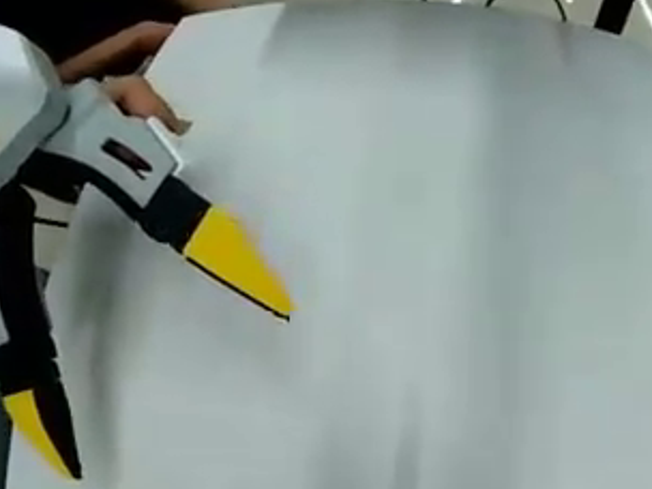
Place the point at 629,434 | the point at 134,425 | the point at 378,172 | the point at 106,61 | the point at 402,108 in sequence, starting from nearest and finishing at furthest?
the point at 629,434 → the point at 134,425 → the point at 378,172 → the point at 402,108 → the point at 106,61

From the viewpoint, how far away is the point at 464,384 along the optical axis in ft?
0.659

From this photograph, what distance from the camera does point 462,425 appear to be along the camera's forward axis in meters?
0.192

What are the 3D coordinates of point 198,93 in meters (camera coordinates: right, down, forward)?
(-0.100, -0.122, 0.335)

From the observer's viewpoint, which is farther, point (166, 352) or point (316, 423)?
point (166, 352)

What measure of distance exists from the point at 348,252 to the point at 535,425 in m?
0.131

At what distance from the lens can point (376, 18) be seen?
351mm

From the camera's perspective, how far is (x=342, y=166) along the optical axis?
0.900 ft

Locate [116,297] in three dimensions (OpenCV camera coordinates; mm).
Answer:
(-128, 26, 257)

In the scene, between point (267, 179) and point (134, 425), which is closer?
point (134, 425)

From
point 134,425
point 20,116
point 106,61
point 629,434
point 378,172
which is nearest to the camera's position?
point 20,116

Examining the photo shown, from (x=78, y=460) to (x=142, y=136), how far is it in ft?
0.481

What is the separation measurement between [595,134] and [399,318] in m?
0.190

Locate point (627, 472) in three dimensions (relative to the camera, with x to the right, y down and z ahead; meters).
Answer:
(0.147, 0.104, 0.165)

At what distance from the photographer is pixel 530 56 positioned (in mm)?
309

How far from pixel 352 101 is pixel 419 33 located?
97 mm

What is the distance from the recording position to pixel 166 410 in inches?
8.58

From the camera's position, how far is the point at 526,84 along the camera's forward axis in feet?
0.961

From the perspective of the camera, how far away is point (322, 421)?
20.3cm

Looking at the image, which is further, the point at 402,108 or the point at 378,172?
the point at 402,108

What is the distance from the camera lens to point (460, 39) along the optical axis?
0.325m

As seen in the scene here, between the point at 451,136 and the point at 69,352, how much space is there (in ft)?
0.890

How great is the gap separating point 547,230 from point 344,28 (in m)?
0.232
